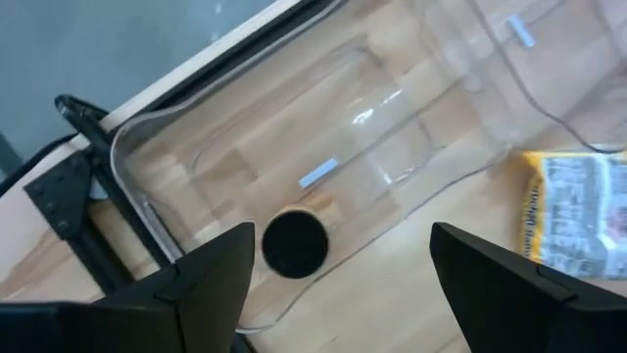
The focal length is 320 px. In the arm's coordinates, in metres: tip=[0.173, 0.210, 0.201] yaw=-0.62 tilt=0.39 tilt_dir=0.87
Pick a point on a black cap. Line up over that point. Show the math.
Black cap: pixel (293, 243)
Going straight down, the gripper lands at: (320, 207)
Gap right in the picture ≈ -0.022 m
Gap up in the picture ≈ -0.019 m
Picture right, in the arm's axes = (cos(yaw), sin(yaw)) = (cos(-0.62), sin(-0.62)) = (0.814, -0.581)
Picture up, in the arm's axes = (-sin(yaw), cos(yaw)) = (0.581, 0.814)
Move = gap right × picture right + gap up × picture up = -0.022 × (0.814, -0.581) + (-0.019) × (0.581, 0.814) = (-0.029, -0.003) m
Target = tip + move = (0.173, 0.210) + (-0.029, -0.003) = (0.144, 0.207) m
Distance to move = √((-0.029)² + (-0.003)²) = 0.029 m
Lined up before the move (within 0.02 m)? 0.029 ≥ 0.02, so no
